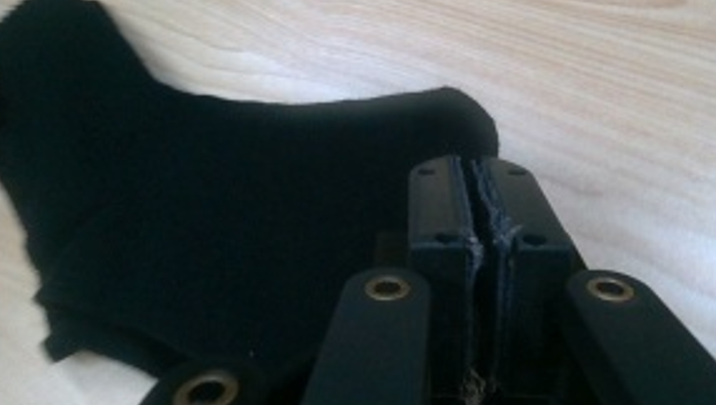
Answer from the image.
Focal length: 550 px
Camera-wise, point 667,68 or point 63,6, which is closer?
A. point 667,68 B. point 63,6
A

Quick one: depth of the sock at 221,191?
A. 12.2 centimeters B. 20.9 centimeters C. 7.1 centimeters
B

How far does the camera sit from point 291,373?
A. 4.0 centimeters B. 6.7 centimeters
B

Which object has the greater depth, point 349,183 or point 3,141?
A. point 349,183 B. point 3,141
B

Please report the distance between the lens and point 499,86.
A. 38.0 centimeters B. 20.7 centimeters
B

